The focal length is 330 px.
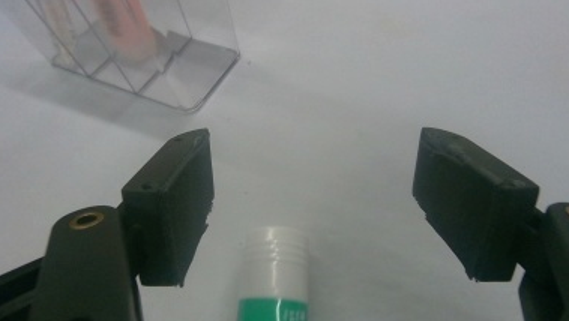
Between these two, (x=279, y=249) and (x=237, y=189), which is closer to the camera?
(x=279, y=249)

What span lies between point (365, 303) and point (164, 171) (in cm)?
9.8

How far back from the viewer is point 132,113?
196 mm

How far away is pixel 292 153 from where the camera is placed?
17.1 centimetres

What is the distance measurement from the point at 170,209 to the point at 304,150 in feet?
0.35

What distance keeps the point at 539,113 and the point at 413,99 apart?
0.07m

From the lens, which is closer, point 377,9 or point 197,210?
point 197,210

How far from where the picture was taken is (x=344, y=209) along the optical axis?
0.15 meters

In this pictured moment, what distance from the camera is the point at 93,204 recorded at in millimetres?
165

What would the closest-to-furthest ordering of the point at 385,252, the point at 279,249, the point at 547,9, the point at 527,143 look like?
the point at 279,249, the point at 385,252, the point at 527,143, the point at 547,9

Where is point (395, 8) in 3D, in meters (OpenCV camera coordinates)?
(0.080, -0.109, 0.229)

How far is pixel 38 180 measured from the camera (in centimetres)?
17.6

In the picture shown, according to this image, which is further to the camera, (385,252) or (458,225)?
(385,252)

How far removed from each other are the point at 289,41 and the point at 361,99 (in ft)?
0.23

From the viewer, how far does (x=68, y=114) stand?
200mm

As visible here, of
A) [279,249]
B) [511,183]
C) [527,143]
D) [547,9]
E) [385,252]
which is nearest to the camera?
[511,183]

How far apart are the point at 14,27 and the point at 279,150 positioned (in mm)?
246

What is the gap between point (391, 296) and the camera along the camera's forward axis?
13.1 cm

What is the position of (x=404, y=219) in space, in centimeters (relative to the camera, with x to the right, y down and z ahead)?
(5.4, 2.7, 14.7)

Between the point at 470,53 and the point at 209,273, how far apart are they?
0.645 ft

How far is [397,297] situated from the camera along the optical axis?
0.428 feet

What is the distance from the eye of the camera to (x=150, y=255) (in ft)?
0.24

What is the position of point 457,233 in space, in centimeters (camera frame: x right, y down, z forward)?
(4.4, 1.8, 8.2)
